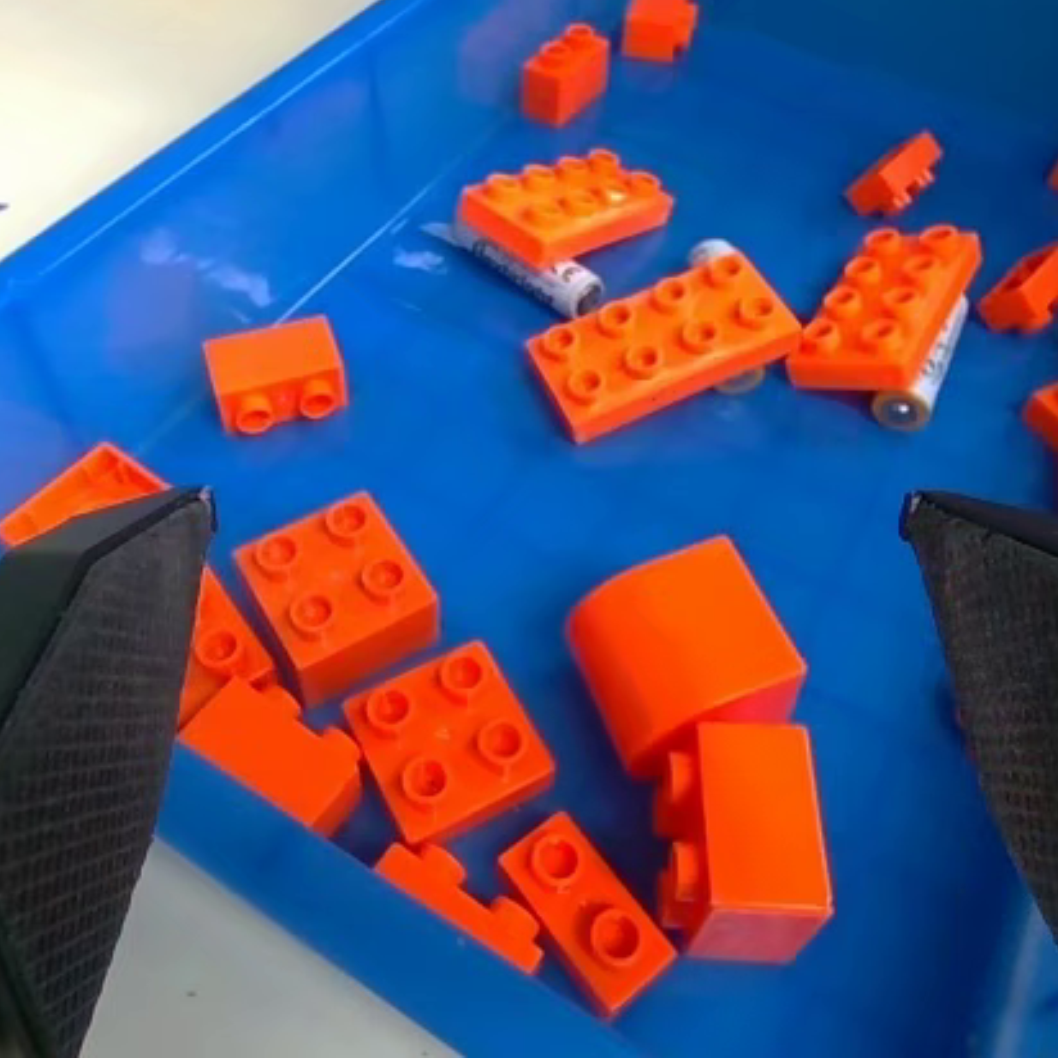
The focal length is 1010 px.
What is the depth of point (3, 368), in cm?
19.6
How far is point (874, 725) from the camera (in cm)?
19.8
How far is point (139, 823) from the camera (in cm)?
8.2
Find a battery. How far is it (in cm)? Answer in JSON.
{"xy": [566, 286], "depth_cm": 26.4}
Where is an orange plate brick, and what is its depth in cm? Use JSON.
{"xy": [453, 748], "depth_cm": 18.2}
